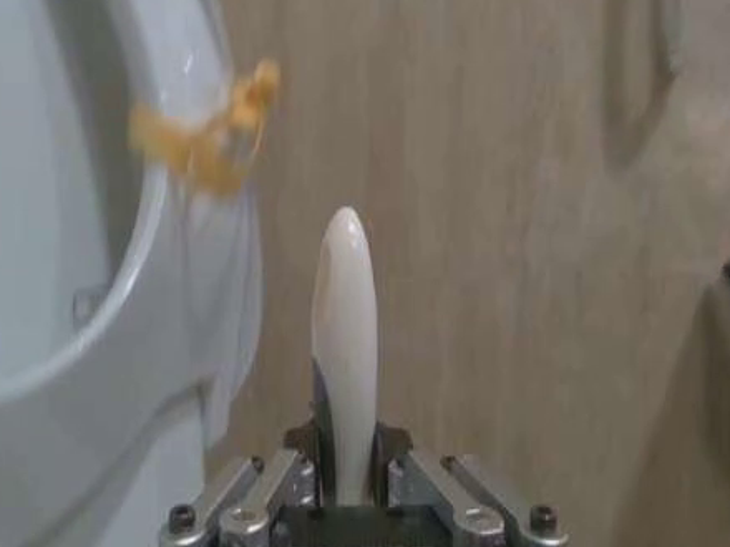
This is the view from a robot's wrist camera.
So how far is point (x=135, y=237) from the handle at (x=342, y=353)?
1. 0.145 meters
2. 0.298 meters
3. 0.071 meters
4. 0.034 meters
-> 1. 0.145 meters
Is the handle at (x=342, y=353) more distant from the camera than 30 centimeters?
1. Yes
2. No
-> 2. No
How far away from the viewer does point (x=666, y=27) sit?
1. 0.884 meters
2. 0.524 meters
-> 2. 0.524 meters
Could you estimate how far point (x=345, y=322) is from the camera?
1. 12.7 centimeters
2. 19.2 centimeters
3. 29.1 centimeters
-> 2. 19.2 centimeters
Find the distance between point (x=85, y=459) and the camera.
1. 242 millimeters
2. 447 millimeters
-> 1. 242 millimeters
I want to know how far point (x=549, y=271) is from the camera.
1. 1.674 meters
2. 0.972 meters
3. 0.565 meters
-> 3. 0.565 meters
